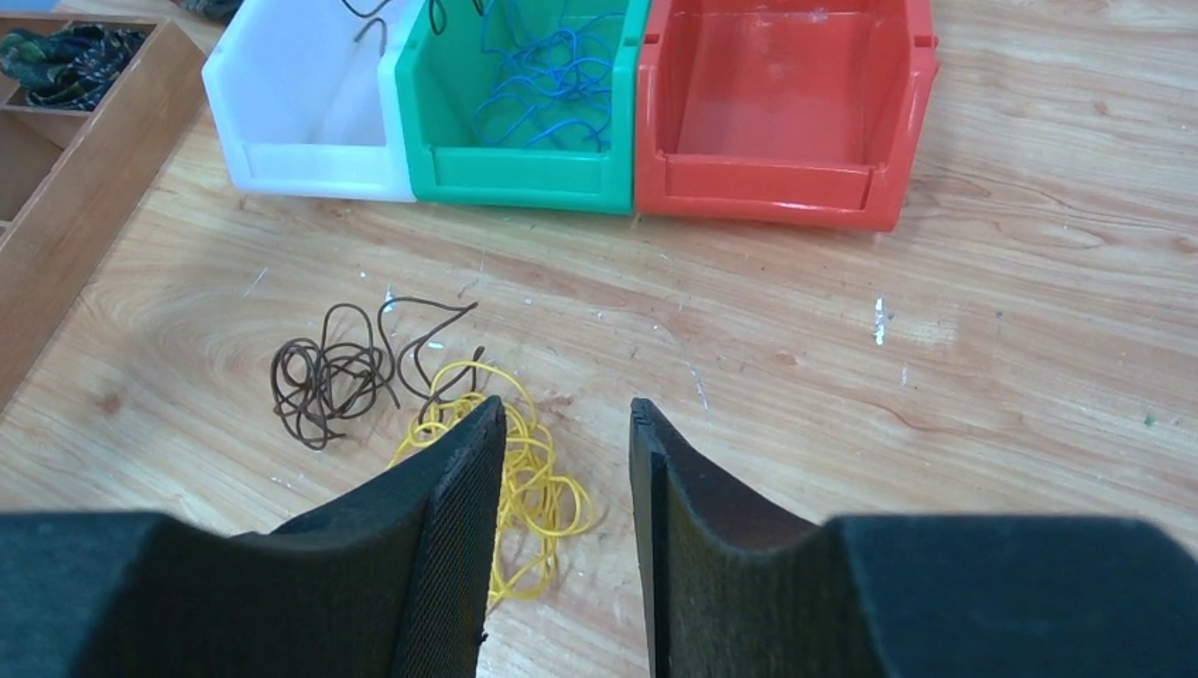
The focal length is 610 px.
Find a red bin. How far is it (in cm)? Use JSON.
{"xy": [784, 84], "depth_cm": 34.8}
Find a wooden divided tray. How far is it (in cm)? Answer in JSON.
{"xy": [81, 158], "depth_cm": 37.6}
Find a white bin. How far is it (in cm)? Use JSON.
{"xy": [297, 81], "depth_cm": 38.1}
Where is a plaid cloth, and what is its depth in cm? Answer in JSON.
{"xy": [64, 64], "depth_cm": 38.6}
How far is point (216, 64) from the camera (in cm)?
32.8
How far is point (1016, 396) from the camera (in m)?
0.256
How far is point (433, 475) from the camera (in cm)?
9.4
